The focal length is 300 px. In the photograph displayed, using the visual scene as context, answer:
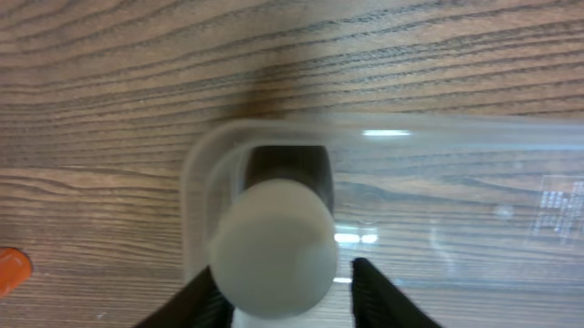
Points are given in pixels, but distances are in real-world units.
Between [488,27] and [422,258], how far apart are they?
0.461 feet

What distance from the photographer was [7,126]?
17.9 cm

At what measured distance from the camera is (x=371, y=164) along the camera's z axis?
177 mm

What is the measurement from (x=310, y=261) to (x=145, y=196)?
0.508 ft

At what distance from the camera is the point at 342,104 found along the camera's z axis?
168mm

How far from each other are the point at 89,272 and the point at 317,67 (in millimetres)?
208

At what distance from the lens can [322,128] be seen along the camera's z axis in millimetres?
172

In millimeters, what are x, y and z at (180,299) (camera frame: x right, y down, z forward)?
(-24, 29, 63)

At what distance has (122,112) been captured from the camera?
0.174 metres

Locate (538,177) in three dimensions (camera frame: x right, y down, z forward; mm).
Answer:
(147, 7, 175)

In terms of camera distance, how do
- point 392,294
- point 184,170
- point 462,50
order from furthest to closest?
point 184,170
point 462,50
point 392,294

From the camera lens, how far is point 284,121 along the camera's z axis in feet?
0.565

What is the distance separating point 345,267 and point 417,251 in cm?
4.8

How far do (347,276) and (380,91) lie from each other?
0.122 metres

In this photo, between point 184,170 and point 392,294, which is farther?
point 184,170

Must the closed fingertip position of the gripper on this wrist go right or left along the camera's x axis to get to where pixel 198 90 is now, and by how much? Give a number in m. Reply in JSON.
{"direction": "left", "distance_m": 0.054}

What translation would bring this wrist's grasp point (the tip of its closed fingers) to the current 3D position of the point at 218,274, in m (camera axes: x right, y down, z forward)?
(-0.017, -0.008, -0.026)

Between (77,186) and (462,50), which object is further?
(77,186)

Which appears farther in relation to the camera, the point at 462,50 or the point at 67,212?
the point at 67,212

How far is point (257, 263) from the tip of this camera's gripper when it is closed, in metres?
0.030

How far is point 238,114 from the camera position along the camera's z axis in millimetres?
172

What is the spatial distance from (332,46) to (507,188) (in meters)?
0.135

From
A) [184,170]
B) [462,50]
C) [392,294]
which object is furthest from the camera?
[184,170]

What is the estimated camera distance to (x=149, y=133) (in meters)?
0.177

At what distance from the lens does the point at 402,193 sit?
0.181 metres

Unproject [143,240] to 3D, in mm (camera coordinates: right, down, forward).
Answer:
(-101, 51, 198)

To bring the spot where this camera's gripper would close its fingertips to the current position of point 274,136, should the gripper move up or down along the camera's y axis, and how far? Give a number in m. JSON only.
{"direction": "up", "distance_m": 0.051}
